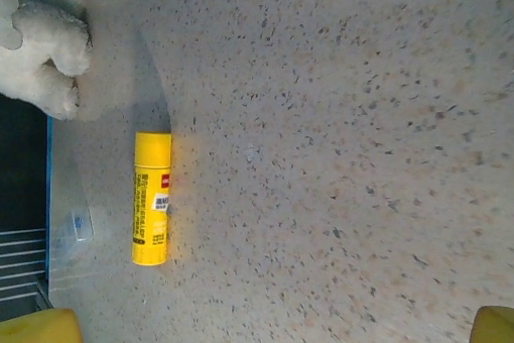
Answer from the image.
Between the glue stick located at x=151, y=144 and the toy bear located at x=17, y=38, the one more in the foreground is the glue stick.
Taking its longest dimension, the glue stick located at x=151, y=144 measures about 96 mm.
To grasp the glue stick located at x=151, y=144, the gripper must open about 23 mm.
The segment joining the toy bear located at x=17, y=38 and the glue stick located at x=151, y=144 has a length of 218 mm.
